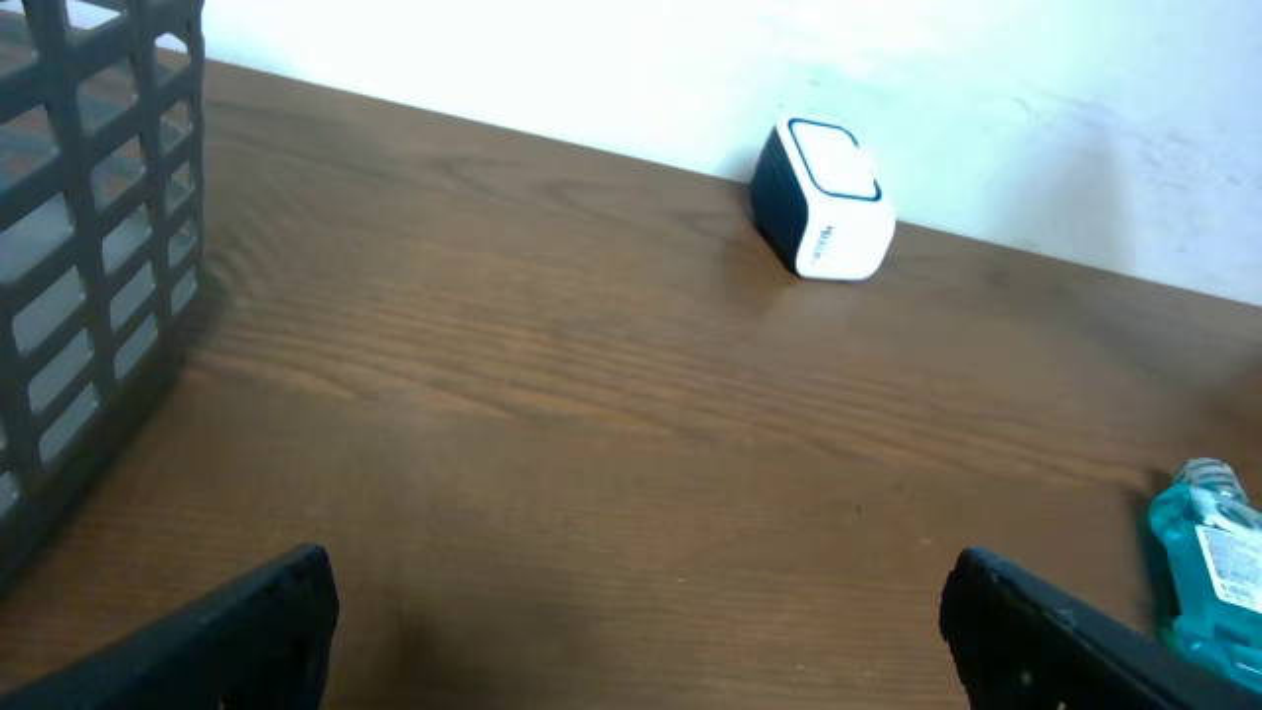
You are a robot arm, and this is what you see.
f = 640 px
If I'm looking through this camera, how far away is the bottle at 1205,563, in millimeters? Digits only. 324
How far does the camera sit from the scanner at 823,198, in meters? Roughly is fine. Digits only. 0.47
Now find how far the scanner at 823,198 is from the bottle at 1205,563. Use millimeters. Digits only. 308
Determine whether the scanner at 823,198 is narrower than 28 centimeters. Yes.
